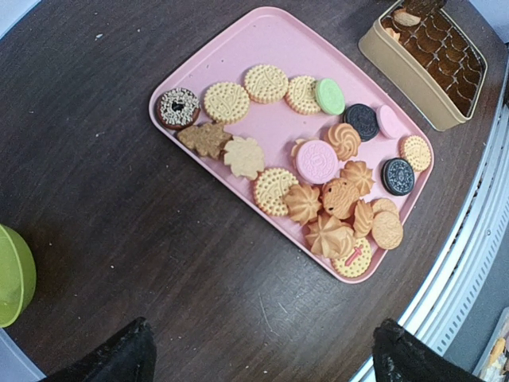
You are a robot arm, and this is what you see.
Input: If the hand keeps moving straight where it points, how far until the fingertips are level with the black cookie at x=359, y=114 in meters?
Output: The forward offset of the black cookie at x=359, y=114 from the gripper's fingertips along the approach axis is 0.239 m.
Input: How far are the pincers' tips from the tan ridged cookie at x=266, y=83 in meters?
Output: Distance from the claw tips to the tan ridged cookie at x=266, y=83 is estimated at 0.251 m.
Input: the move, not forward, that aims the claw at the black cookie at x=359, y=114 in meters?
Output: Along its own axes, the gripper should go toward the black cookie at x=359, y=114 by 0.110 m right and 0.058 m up.
Input: the pink tray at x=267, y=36 less than 0.66 m from the end effector fingertips
True or false?
Output: True
